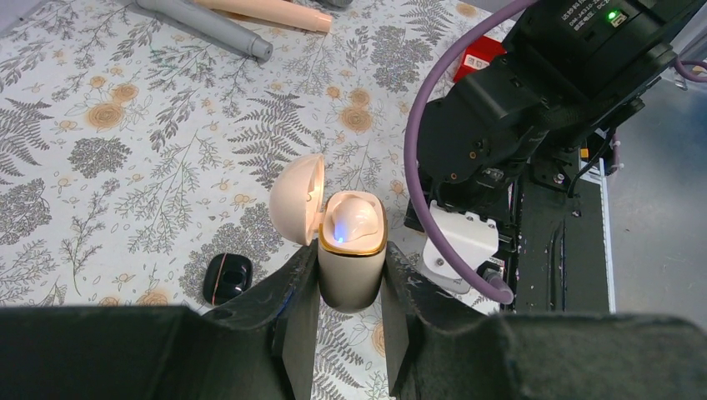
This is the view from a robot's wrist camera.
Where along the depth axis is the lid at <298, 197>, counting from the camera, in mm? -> Roughly 113 millimetres from the viewpoint.
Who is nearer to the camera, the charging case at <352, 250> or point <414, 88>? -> The charging case at <352, 250> is closer.
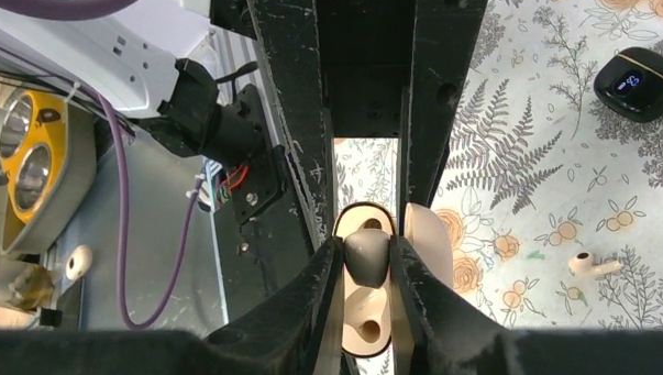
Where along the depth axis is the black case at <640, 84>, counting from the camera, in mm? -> Roughly 295 millimetres from the viewpoint.
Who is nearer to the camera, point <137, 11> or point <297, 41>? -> Point <297, 41> is closer.
